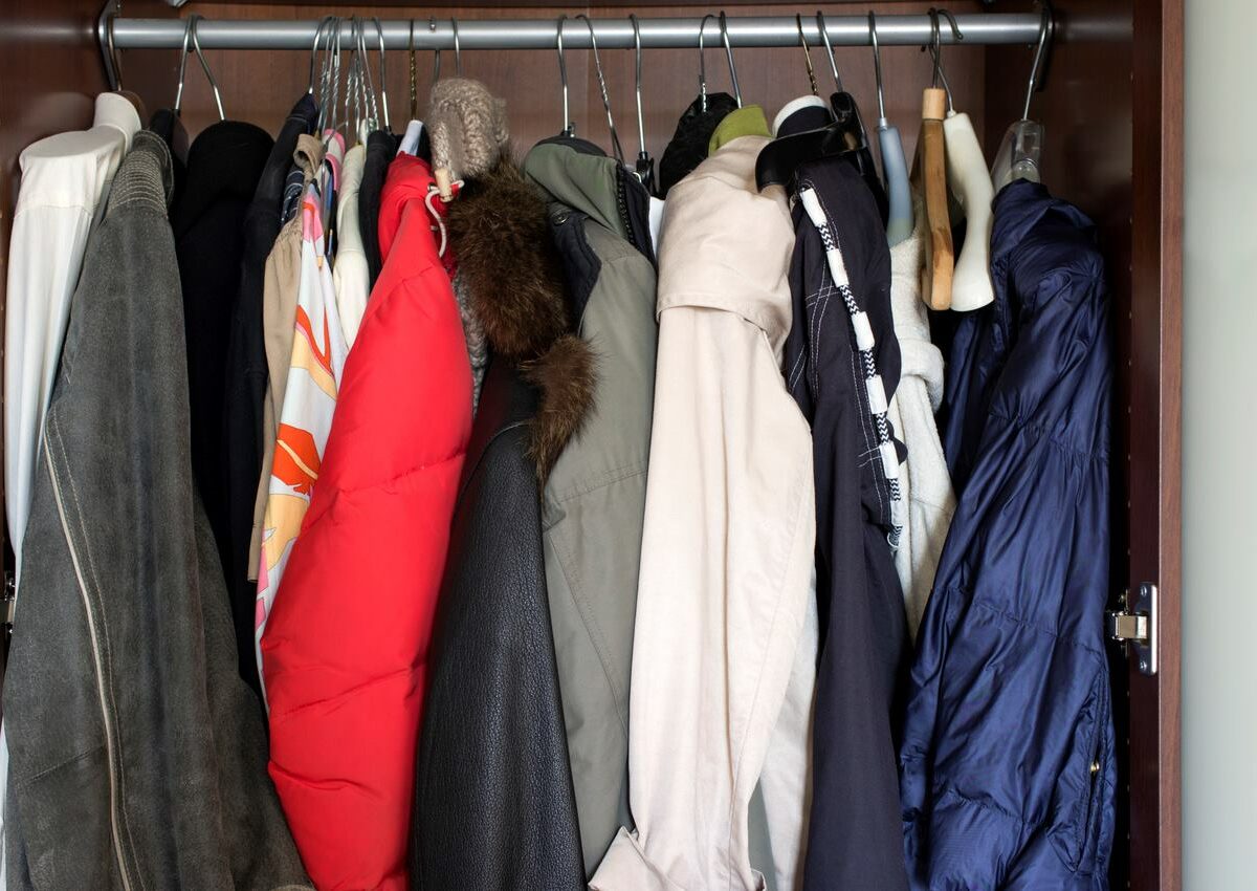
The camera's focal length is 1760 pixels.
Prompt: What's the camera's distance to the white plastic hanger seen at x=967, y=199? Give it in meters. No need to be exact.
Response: 1.6 meters

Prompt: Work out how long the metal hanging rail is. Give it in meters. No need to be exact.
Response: 0.9 meters

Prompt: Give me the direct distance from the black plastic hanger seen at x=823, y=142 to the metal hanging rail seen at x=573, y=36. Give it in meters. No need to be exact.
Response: 0.3 meters

